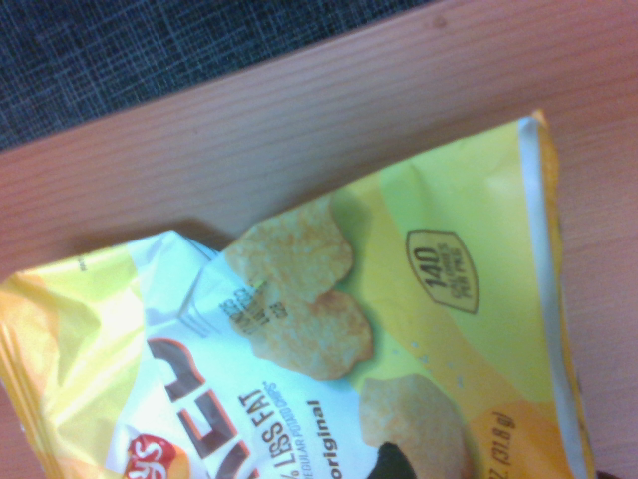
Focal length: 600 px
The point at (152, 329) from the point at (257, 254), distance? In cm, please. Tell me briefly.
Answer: It comes to 3.4 cm.
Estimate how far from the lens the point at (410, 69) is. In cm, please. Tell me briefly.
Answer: It's roughly 12.4 cm from the lens.
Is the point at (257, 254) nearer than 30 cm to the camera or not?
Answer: Yes.
